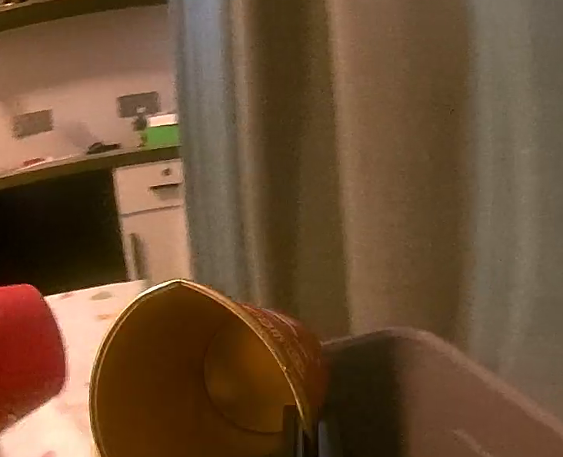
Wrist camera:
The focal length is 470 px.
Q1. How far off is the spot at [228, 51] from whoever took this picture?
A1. 0.558 m.

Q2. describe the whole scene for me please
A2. a paper-like cup with a golden-brown inside is tilted toward the camera, next to a greyish bin and with something red at the left edge. long curtains in beige and blue-grey hang behind it. further back there's a counter with white drawers and a green and white box on top.

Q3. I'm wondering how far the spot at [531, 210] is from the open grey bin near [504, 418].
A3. 0.139 m.

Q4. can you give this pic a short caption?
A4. tipped cup beside a bin

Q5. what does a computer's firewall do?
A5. it filters network traffic and blocks connections that aren't allowed.

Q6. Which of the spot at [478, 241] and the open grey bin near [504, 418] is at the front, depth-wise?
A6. The open grey bin near [504, 418].

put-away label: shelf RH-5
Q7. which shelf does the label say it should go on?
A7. shelf RH-5

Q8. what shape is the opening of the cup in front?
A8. it's roundish, with a slight pointed bend at the top of the rim.

